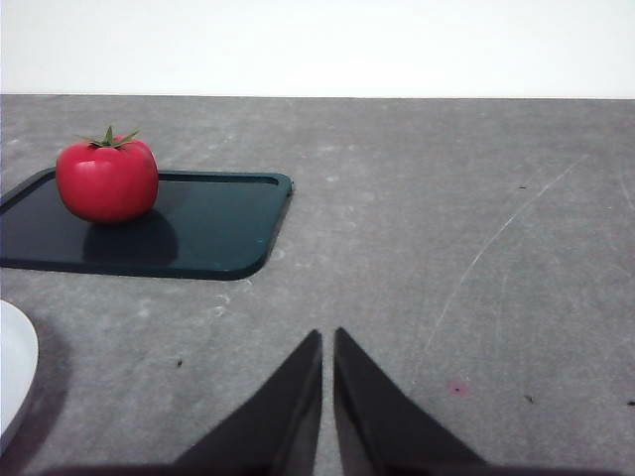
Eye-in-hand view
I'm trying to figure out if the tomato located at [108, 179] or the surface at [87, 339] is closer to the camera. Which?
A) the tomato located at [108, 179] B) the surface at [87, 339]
B) the surface at [87, 339]
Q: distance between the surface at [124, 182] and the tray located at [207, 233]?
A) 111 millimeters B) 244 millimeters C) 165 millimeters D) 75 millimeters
D) 75 millimeters
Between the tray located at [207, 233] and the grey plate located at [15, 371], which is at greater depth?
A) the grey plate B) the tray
B) the tray
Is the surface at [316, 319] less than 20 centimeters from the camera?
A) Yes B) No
B) No
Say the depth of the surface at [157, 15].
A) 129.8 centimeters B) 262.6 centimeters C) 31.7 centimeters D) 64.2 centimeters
D) 64.2 centimeters
